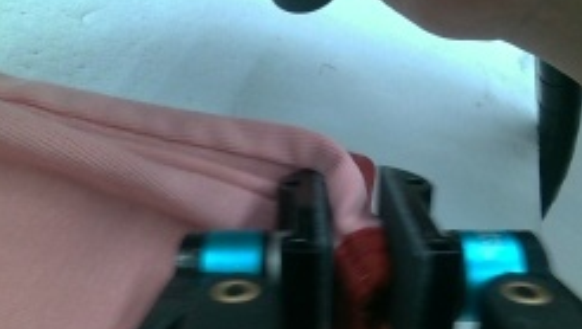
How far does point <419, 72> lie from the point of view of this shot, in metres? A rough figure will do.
0.22 metres
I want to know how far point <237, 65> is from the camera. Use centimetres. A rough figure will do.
19 centimetres
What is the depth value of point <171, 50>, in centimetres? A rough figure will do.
18 centimetres
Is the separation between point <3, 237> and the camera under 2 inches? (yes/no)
No
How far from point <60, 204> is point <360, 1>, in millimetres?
166 millimetres
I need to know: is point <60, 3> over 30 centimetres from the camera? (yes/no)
No
